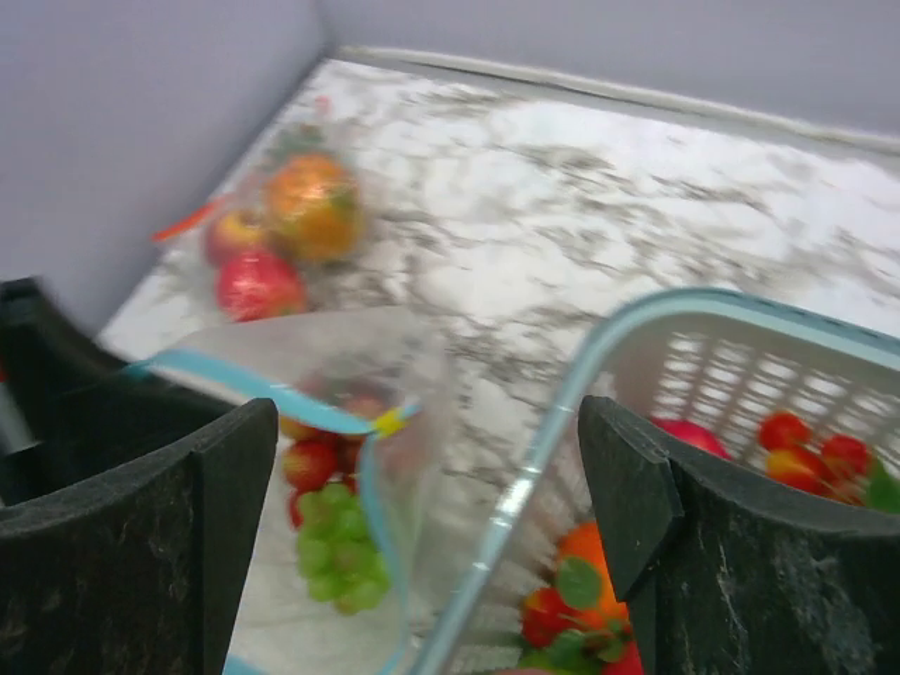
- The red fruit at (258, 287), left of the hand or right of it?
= left
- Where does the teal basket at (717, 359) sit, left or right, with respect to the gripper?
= right
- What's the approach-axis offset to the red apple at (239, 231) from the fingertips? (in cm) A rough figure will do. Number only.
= 34
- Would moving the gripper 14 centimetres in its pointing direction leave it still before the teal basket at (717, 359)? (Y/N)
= N
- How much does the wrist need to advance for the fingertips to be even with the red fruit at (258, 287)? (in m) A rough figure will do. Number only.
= 0.28
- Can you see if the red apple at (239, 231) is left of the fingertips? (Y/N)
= Y
